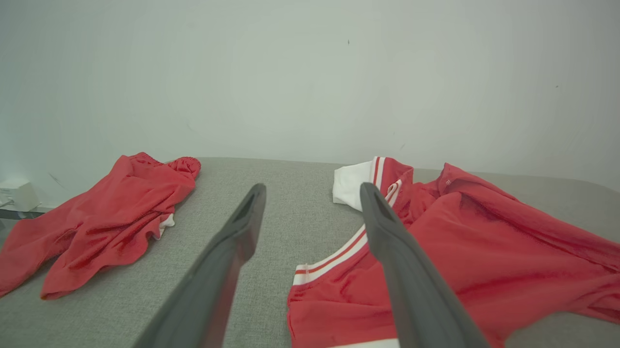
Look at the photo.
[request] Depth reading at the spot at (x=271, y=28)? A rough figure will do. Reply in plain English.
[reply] Maybe 20 inches.
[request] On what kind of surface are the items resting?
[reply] They are resting on a plain grey surface in front of a pale wall.
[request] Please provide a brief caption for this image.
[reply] Gripper above crumpled red garments
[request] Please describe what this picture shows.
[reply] The picture shows two dark gripper fingers above a grey surface, with crumpled red garments lying to the left and right, the one on the right having white trim.
